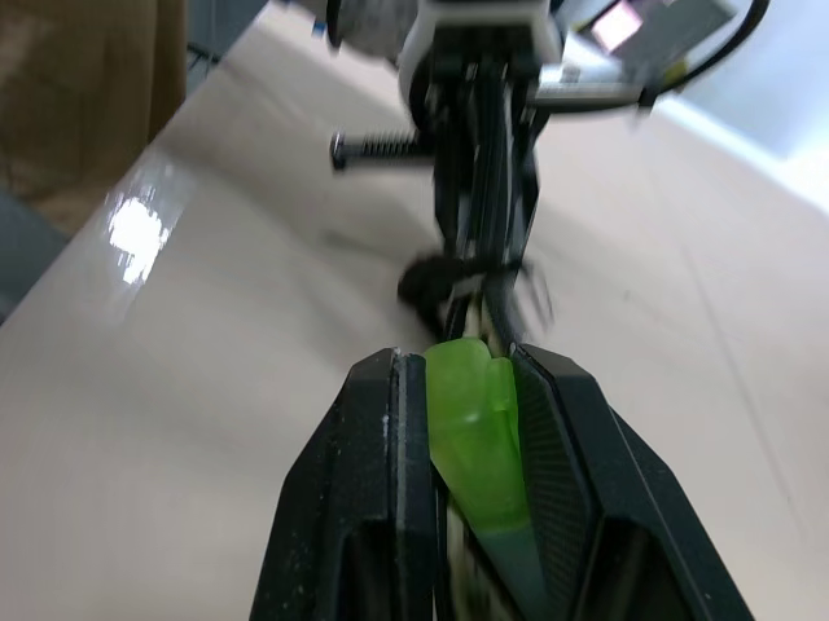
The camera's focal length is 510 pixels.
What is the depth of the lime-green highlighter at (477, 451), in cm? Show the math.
Real size ≈ 4.0 cm
Opposite edges: (462, 339), (493, 566)
Apparent size = sqrt((493 - 462)^2 + (566 - 339)^2) = 229 px
Distance = focal length * real size / apparent size = 510 * 4.0 / 229 = 8.9 cm
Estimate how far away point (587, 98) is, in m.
0.187
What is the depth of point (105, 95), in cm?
56.3
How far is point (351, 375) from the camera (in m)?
0.081
